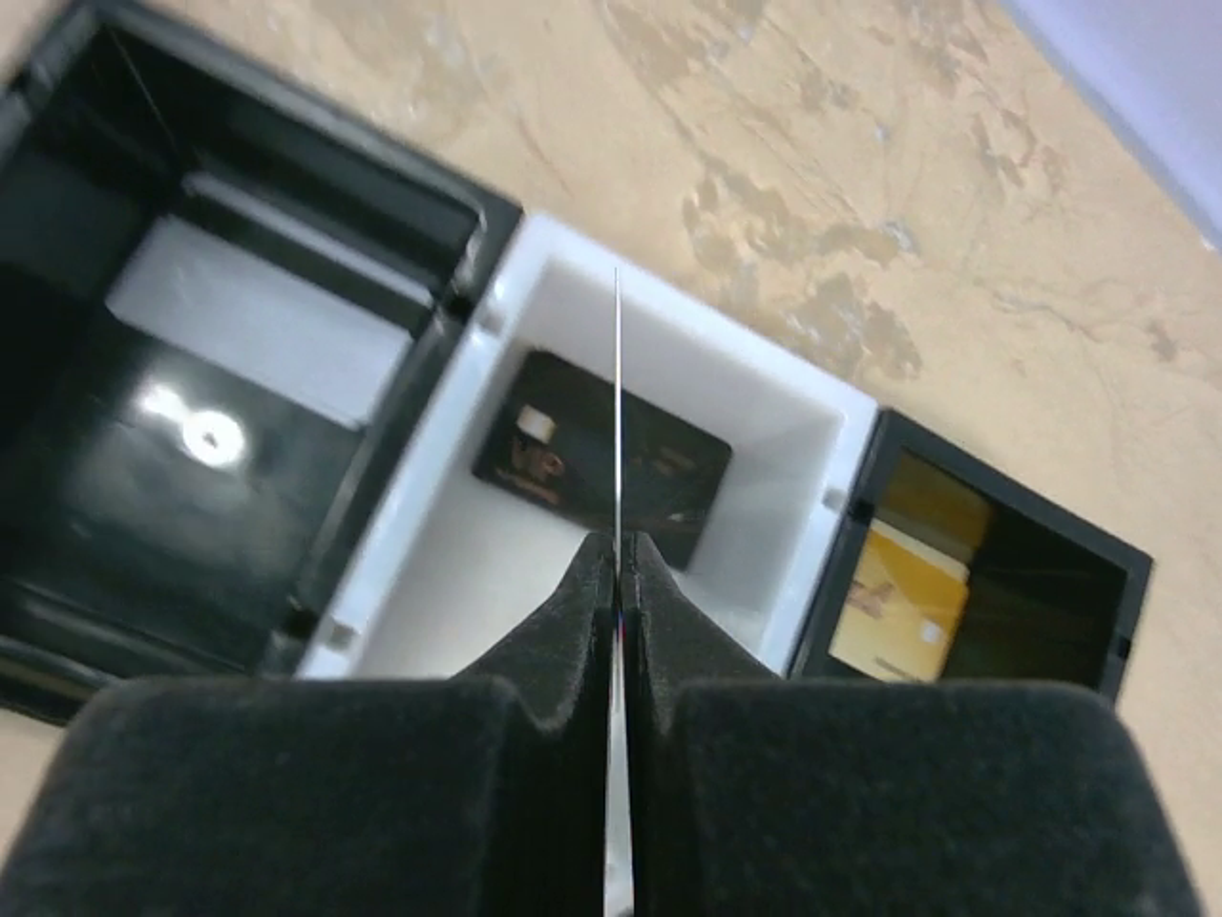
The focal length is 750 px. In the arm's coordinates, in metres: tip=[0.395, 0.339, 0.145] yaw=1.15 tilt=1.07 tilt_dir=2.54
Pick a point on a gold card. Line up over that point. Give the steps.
Gold card: pixel (902, 612)
Where the gripper would land: (512, 562)
Offset right in the image ≈ 0.161 m
Offset up in the image ≈ -0.020 m
Image right, in the arm's axes = (cos(yaw), sin(yaw)) = (cos(1.15), sin(1.15)) = (0.408, 0.913)
Image up, in the arm's axes = (-sin(yaw), cos(yaw)) = (-0.913, 0.408)
Move = offset right × image right + offset up × image up = 0.161 × (0.408, 0.913) + (-0.020) × (-0.913, 0.408) = (0.084, 0.139) m
New position = tip + move = (0.395, 0.339) + (0.084, 0.139) = (0.479, 0.478) m
Length of the move = √(0.084² + 0.139²) = 0.162 m
Lined up already (within 0.02 m)? 0.162 ≥ 0.02, so no
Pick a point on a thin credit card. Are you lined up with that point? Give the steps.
Thin credit card: pixel (548, 447)
Where the gripper would land: (512, 562)
Offset right in the image ≈ 0.013 m
Offset up in the image ≈ 0.042 m
Image right, in the arm's axes = (cos(yaw), sin(yaw)) = (cos(1.15), sin(1.15)) = (0.408, 0.913)
Image up, in the arm's axes = (-sin(yaw), cos(yaw)) = (-0.913, 0.408)
Move = offset right × image right + offset up × image up = 0.013 × (0.408, 0.913) + 0.042 × (-0.913, 0.408) = (-0.033, 0.029) m
New position = tip + move = (0.395, 0.339) + (-0.033, 0.029) = (0.362, 0.368) m
Length of the move = √((-0.033)² + 0.029²) = 0.044 m
Lined up (within 0.02 m)? 0.044 ≥ 0.02, so no
